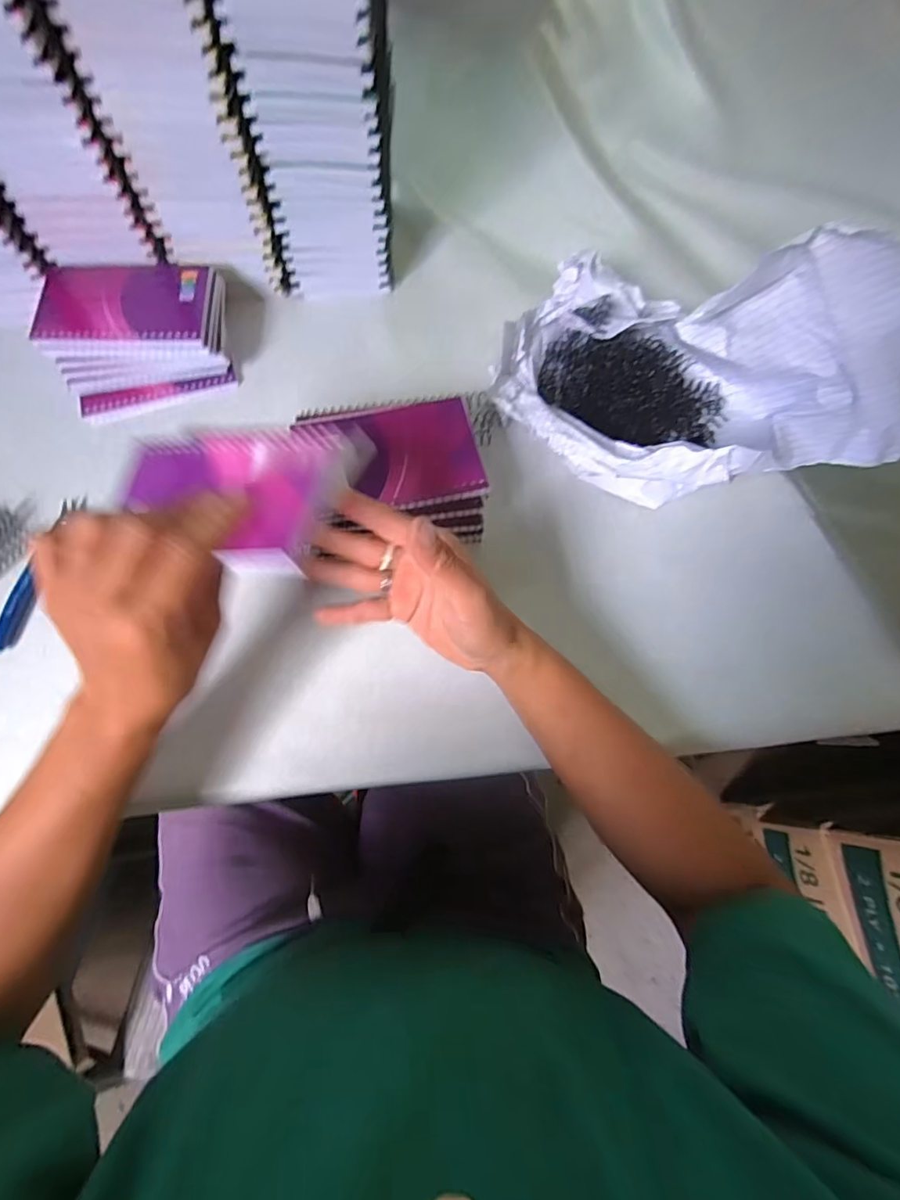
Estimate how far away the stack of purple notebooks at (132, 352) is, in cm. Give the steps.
Edge pixels: (29, 337), (224, 337)
Physical size: about 16.3 cm
Apparent size = 224 - 29 = 195 px
Focal length: about 510 px
Distance from the camera = focal length * physical size / apparent size = 510 * 16.3 / 195 = 42.6 cm
